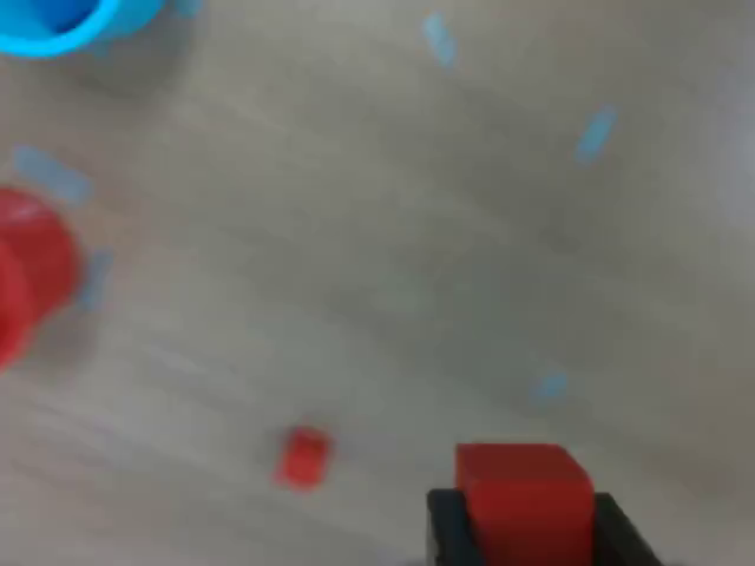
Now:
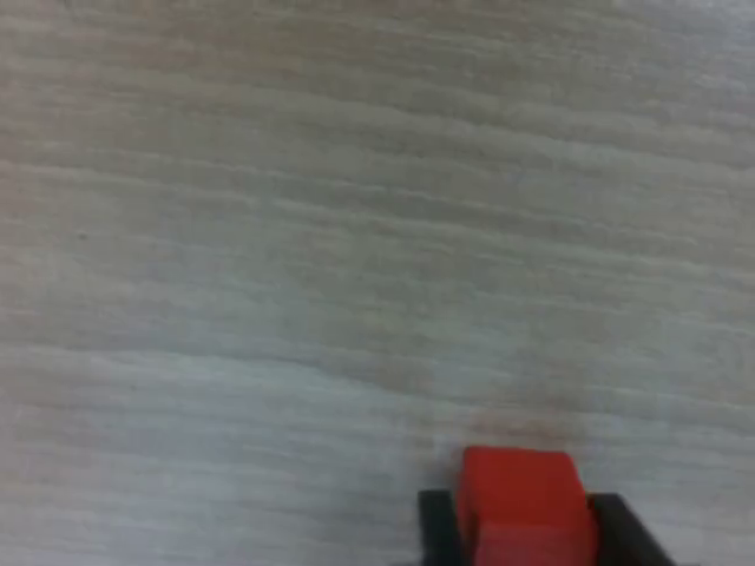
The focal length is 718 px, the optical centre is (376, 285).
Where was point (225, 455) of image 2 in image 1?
[194, 406]
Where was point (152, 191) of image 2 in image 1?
[203, 311]
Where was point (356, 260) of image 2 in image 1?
[263, 354]
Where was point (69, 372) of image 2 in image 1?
[150, 358]
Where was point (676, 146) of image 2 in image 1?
[375, 354]
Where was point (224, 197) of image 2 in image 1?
[226, 320]
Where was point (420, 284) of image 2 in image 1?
[282, 370]
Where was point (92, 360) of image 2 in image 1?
[160, 357]
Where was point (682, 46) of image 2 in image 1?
[382, 326]
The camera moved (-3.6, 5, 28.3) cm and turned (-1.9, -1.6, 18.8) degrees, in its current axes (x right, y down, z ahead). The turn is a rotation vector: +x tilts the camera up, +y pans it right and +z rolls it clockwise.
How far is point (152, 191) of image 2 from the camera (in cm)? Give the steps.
Match in image 1: (203, 311)
Lens distortion: small
Without the rotation = (203, 311) rotated by (1.9, 1.6, -18.8) degrees = (238, 338)
Disparity in y = 338 − 191 = 147 px
Pixels from centre = 338 − 285 = 53 px
Depth = (focal length × move down − pixels from centre × move ahead) ÷ disparity = (718 × 5 − 53 × 28.3) ÷ 147 = (3590 − 1499.9) ÷ 147 = 2090.1 ÷ 147 = 14.2 cm
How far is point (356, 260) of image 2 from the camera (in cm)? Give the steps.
Match in image 1: (263, 354)
Lens distortion: small
Without the rotation = (263, 354) rotated by (1.9, 1.6, -18.8) degrees = (308, 359)
Disparity in y = 359 − 260 = 99 px
Pixels from centre = 359 − 285 = 74 px
Depth = (focal length × move down − pixels from centre × move ahead) ÷ disparity = (718 × 5 − 74 × 28.3) ÷ 99 = (3590 − 2094.2) ÷ 99 = 1495.8 ÷ 99 = 15.1 cm
